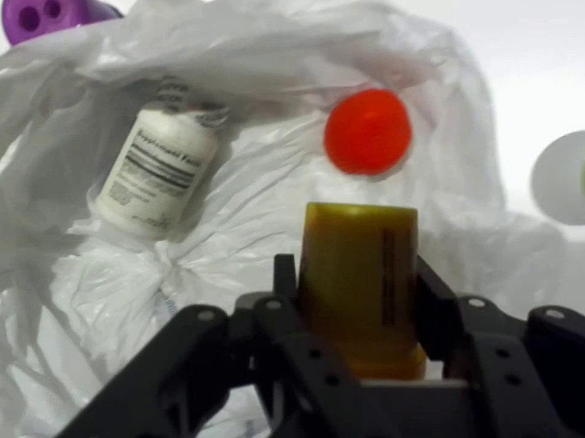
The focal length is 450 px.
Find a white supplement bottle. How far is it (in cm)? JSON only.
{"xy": [171, 144], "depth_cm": 22.7}
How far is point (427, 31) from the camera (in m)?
0.193
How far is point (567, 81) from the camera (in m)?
0.240
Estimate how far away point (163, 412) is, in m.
0.089
